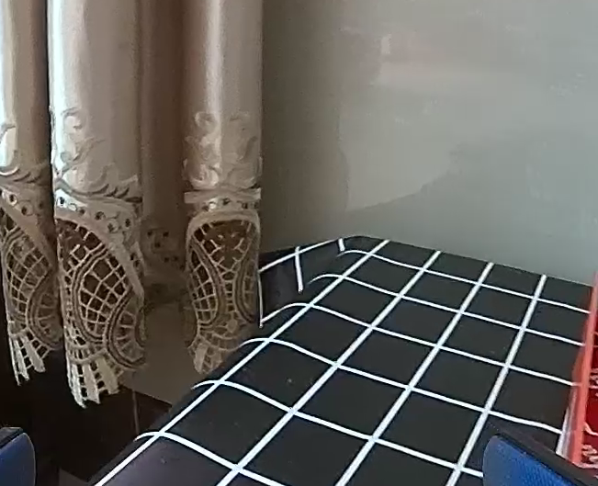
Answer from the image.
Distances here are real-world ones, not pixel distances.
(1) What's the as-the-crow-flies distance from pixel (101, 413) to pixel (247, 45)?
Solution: Approx. 33.0 cm
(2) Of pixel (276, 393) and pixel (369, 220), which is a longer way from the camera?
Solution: Pixel (369, 220)
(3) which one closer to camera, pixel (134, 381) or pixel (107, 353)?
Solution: Pixel (107, 353)
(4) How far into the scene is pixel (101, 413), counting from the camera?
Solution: Approx. 56.5 cm
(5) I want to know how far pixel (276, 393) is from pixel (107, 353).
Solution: Approx. 23.3 cm
